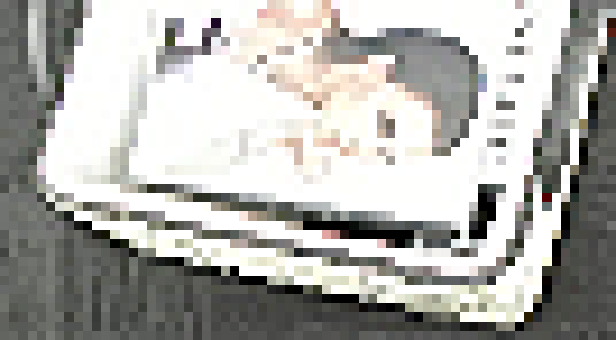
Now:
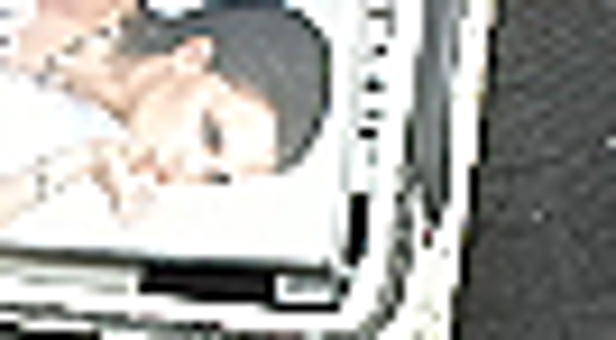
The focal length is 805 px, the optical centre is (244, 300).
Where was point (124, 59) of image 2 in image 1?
[319, 63]
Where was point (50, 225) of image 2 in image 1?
[250, 177]
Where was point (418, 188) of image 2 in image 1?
[540, 176]
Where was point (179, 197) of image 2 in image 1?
[351, 168]
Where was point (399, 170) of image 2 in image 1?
[530, 162]
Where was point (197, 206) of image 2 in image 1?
[366, 175]
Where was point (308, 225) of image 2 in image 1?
[449, 196]
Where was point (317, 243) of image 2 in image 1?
[455, 210]
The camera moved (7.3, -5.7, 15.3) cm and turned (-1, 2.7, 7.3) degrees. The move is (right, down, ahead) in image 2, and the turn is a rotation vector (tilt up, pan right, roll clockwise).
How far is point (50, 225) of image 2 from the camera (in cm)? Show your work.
Same point in image 1: (250, 177)
Lens distortion: small
With the camera's turn undone = (250, 177) rotated by (1, -2.7, -7.3) degrees = (195, 165)
Shift in x = 195 − 50 = 145 px
Pixels from centre = 195 − 244 = -49 px
Depth = (focal length × move right − pixels from centre × move ahead) / shift = (805 × 7.3 − (-49) × 15.3) / 145 = (5876.5 − (-749.7)) / 145 = 6626.2 / 145 = 45.7 cm
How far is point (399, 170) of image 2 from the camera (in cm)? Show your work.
Same point in image 1: (530, 162)
Lens distortion: small
With the camera's turn undone = (530, 162) rotated by (1, -2.7, -7.3) degrees = (469, 117)
Shift in x = 469 − 399 = 70 px
Pixels from centre = 469 − 244 = 225 px
Depth = (focal length × move right − pixels from centre × move ahead) / shift = (805 × 7.3 − 225 × 15.3) / 70 = (5876.5 − 3442.5) / 70 = 2434 / 70 = 34.8 cm
